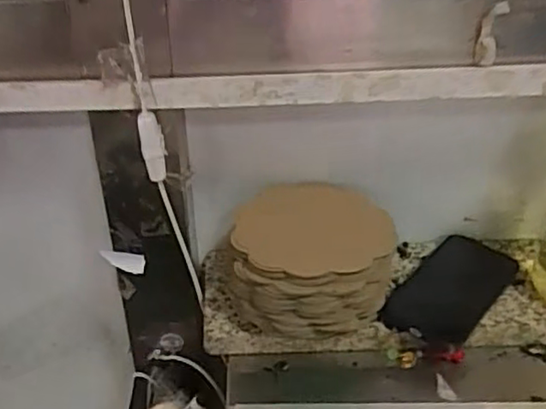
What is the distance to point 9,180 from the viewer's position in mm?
612

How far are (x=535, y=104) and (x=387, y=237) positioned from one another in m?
0.194

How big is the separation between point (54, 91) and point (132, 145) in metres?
0.076

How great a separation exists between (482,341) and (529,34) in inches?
10.51

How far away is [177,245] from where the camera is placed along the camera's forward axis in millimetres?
605

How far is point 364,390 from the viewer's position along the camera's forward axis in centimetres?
58.3

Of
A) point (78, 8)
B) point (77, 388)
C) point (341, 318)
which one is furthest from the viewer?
point (77, 388)

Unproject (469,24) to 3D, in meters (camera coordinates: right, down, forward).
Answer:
(0.152, -0.140, 0.525)

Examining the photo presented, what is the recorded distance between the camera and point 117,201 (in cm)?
57.9

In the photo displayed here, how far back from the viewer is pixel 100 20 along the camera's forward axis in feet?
1.586

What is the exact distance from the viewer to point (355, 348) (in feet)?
1.939

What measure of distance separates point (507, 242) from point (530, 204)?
0.049 metres

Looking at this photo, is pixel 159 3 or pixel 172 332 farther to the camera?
pixel 172 332

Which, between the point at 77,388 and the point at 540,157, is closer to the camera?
the point at 540,157

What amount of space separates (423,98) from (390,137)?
87 mm

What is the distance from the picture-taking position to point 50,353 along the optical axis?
0.753 m

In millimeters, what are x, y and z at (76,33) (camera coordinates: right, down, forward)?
(-152, -132, 504)

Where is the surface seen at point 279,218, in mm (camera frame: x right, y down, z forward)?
(6, 13, 574)

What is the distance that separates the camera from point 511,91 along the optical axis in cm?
54.1

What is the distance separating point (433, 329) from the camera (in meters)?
0.623

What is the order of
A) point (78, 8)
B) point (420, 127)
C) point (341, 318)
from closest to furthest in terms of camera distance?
point (78, 8) → point (341, 318) → point (420, 127)

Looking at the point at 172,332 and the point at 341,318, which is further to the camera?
the point at 172,332

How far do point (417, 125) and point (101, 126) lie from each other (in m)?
0.289
